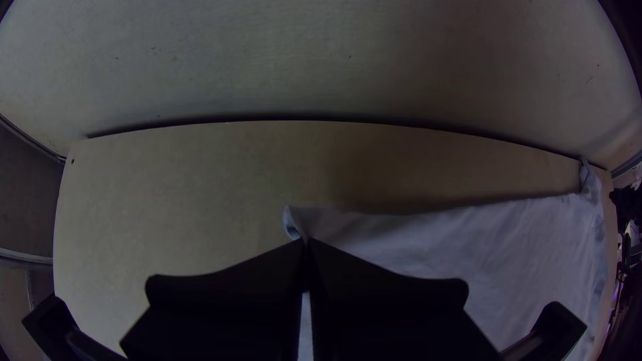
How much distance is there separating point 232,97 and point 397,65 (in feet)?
0.444

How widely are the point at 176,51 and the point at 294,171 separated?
0.127 metres

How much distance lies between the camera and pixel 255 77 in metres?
0.160

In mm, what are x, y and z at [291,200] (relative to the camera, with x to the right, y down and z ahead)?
(-11, 12, 161)

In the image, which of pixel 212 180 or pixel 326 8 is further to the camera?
pixel 212 180

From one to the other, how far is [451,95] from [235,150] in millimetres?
188

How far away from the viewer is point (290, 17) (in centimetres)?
11.0

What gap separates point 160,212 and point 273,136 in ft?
0.363

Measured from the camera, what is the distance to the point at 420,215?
0.154m

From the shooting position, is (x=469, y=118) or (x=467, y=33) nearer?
(x=467, y=33)

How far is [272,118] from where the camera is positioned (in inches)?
8.35

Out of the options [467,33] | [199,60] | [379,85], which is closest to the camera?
[467,33]

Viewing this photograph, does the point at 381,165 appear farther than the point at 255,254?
Yes

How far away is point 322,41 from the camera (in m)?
0.128

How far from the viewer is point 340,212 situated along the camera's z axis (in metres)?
0.157

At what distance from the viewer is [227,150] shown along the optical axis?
0.173 meters

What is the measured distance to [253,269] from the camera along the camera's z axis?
0.062 meters

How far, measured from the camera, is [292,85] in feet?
0.557

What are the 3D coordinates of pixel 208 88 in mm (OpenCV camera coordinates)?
(-81, -79, 169)

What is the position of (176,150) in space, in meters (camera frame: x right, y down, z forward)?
(-0.110, -0.028, 0.173)

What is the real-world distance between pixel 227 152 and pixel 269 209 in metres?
0.057

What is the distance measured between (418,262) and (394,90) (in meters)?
0.136

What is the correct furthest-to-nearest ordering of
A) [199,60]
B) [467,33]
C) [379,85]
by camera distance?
[379,85] → [199,60] → [467,33]
